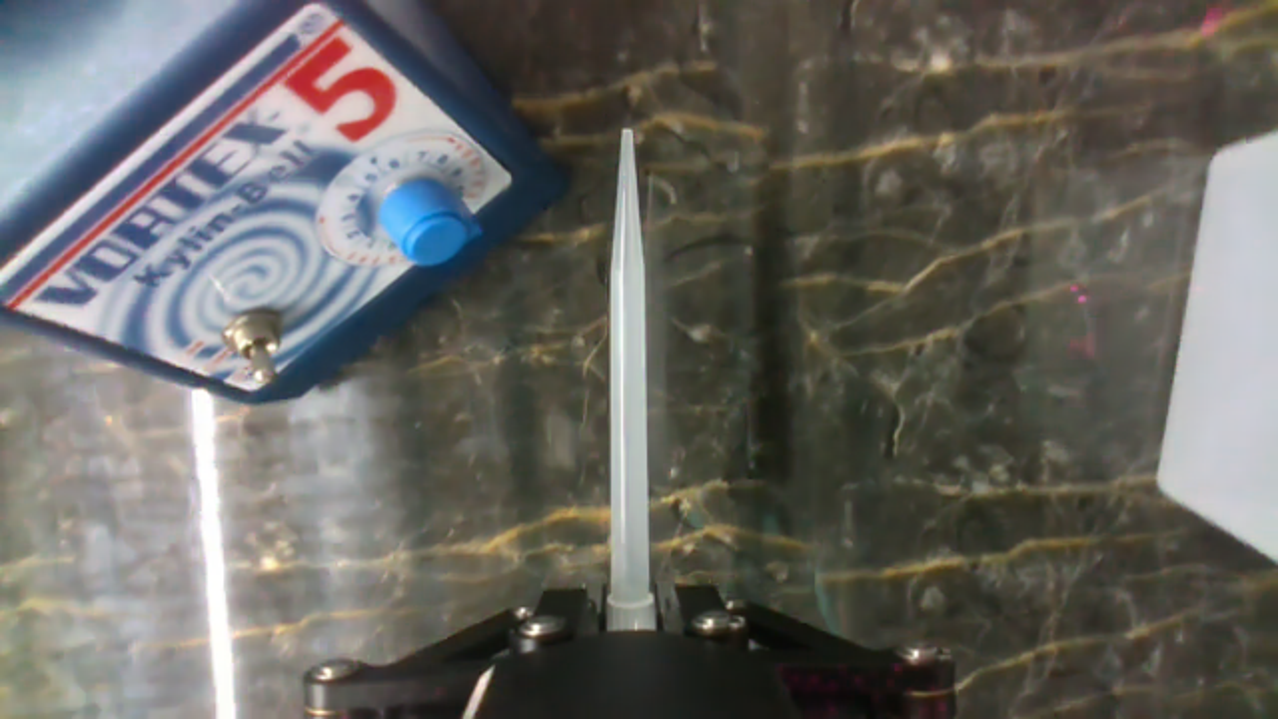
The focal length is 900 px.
- Relative to the blue vortex mixer, is steering to the right a move away from or toward it? Format: JSON
- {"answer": "away from"}
- If the dial must end up exactly halfway across the photo, which way does it travel, left or right? Format: JSON
- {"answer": "right"}
